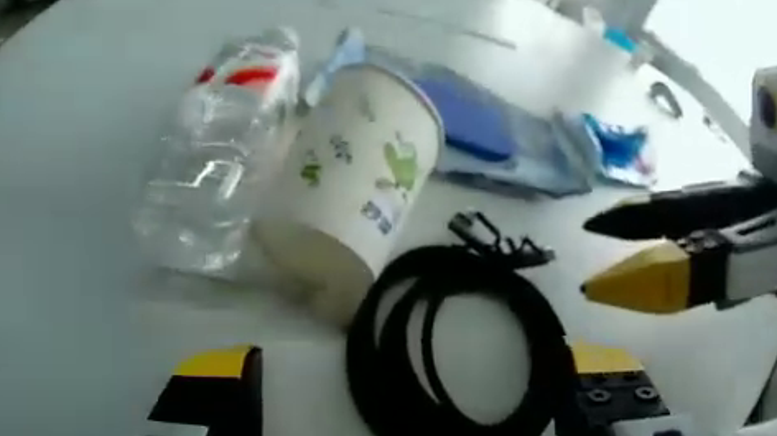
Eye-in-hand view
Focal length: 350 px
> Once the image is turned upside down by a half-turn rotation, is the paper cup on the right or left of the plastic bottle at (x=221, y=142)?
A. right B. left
B.
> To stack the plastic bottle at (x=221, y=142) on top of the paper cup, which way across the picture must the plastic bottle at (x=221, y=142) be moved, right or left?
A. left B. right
B.
